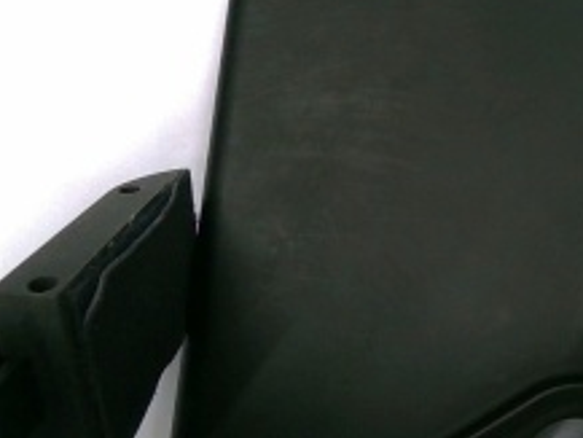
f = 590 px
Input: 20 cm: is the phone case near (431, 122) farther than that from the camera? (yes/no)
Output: No
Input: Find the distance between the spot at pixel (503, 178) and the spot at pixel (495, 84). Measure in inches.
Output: Roughly 0.6 in in a straight line.
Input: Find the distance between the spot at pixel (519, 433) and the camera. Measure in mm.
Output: 77 mm from the camera.
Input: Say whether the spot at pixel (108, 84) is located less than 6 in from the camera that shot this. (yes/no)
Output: Yes
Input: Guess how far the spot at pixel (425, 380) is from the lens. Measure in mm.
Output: The spot at pixel (425, 380) sits about 80 mm away.
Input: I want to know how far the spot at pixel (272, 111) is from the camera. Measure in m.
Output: It's about 0.092 m away.
